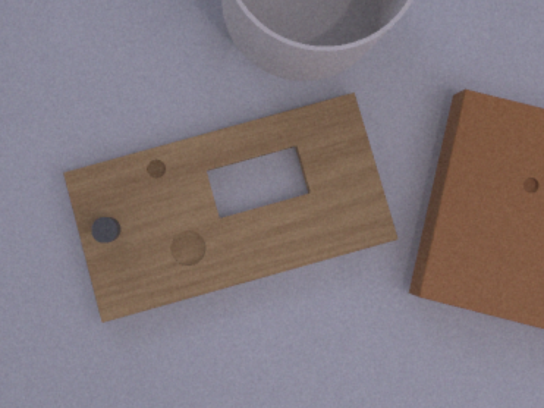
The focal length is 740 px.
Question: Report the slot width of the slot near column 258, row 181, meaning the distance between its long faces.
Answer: 1 in.

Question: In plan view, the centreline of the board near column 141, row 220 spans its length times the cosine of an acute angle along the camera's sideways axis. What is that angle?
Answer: 16 degrees.

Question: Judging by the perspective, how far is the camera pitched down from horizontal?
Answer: 85 degrees.

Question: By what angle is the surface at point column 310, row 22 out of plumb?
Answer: 90 degrees.

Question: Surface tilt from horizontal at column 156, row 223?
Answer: 0 degrees.

